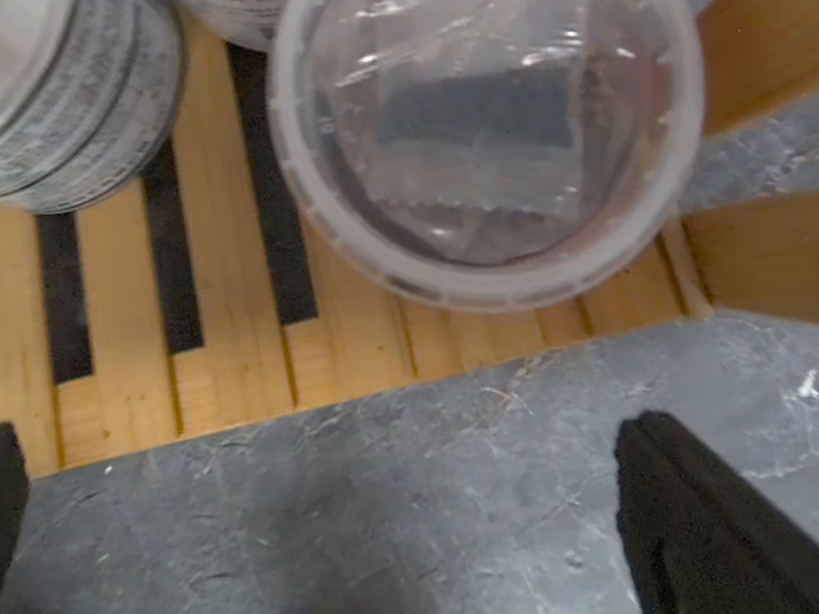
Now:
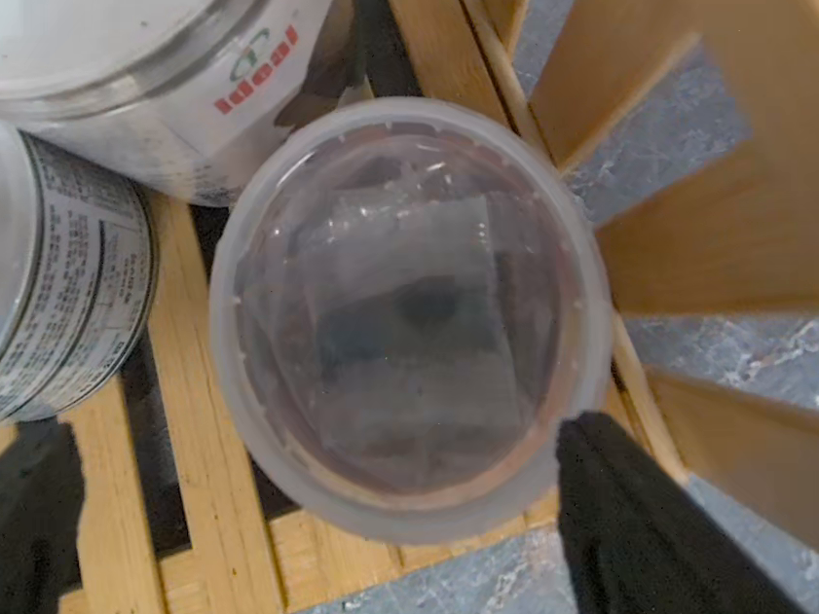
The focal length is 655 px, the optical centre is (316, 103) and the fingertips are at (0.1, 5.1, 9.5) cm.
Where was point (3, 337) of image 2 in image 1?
[35, 79]
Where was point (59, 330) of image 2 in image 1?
[90, 96]
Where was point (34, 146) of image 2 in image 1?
out of view
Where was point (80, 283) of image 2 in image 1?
[114, 53]
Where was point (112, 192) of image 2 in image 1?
out of view
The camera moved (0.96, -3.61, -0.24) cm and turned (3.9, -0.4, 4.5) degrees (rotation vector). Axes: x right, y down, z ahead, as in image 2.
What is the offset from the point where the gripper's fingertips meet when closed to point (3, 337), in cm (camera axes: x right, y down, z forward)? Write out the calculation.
In image 1: (35, 79)
Lens distortion: small, but non-square pixels can throw off triangulation
Estimated depth ≈ 13.2 cm
Right of the camera ≈ -6.3 cm
Down from the camera ≈ 4.4 cm
From the fingertips = (right, down, depth) - fingertips = (-6.3, 4.4, 13.2) - (0.1, 5.1, 9.5) = (-6.4, -0.7, 3.7) cm
Between the fingers? no
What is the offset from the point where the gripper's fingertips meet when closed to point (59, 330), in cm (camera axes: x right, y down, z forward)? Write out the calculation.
In image 1: (90, 96)
Lens distortion: small, but non-square pixels can throw off triangulation
Estimated depth ≈ 15.0 cm
Right of the camera ≈ -5.9 cm
Down from the camera ≈ 4.9 cm
From the fingertips = (right, down, depth) - fingertips = (-5.9, 4.9, 15.0) - (0.1, 5.1, 9.5) = (-6.0, -0.2, 5.5) cm
Between the fingers? no
